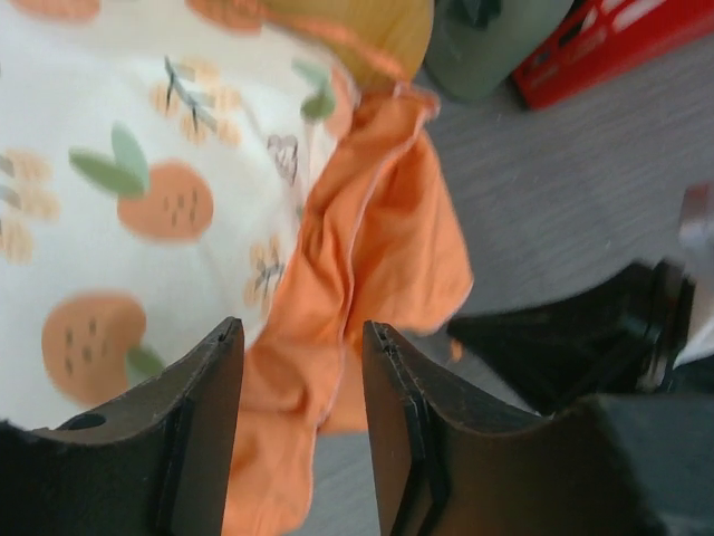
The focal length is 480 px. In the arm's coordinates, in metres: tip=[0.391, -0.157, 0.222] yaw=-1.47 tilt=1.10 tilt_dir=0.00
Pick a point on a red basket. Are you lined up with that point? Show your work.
Red basket: pixel (615, 34)
Where the gripper would land if lowered straight down: (274, 344)
Offset right in the picture ~ 0.234 m
Offset up in the picture ~ 0.217 m
Picture right, in the arm's axes = (cos(yaw), sin(yaw)) = (cos(-1.47), sin(-1.47)) = (0.101, -0.995)
Picture up, in the arm's axes = (-sin(yaw), cos(yaw)) = (0.995, 0.101)
Move = offset right * picture right + offset up * picture up = 0.234 * (0.101, -0.995) + 0.217 * (0.995, 0.101) = (0.240, -0.211) m
Goal = tip + move = (0.391, -0.157) + (0.240, -0.211) = (0.631, -0.368) m
Length of the move = sqrt(0.240**2 + (-0.211)**2) = 0.320 m
Lined up (within 0.02 m)? 0.320 >= 0.02, so no
